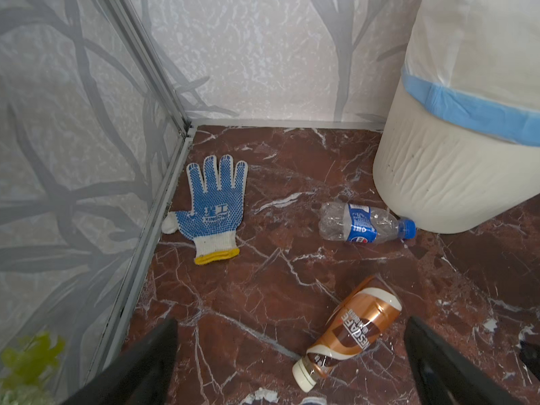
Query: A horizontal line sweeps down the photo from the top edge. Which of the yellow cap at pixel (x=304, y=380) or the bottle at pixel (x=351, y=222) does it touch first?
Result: the bottle
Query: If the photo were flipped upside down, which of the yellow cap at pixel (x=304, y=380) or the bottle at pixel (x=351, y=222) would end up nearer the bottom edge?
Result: the bottle
